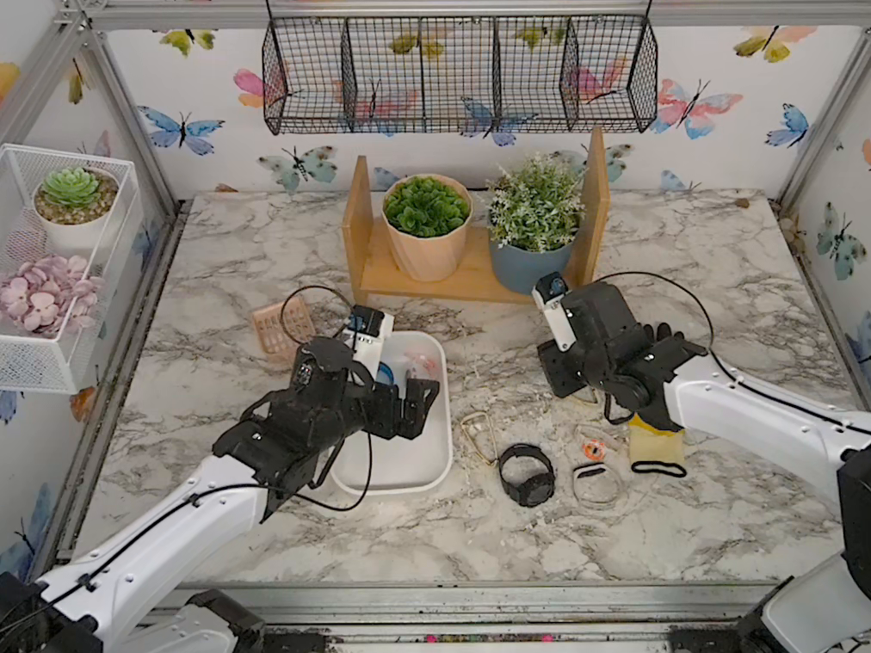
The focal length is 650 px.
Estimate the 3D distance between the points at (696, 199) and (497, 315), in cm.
47.5
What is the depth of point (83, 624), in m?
0.42
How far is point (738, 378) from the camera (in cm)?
57.9
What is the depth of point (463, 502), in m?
0.88
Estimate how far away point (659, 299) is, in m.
1.09
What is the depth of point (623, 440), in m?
0.93
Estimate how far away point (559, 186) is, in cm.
91.3
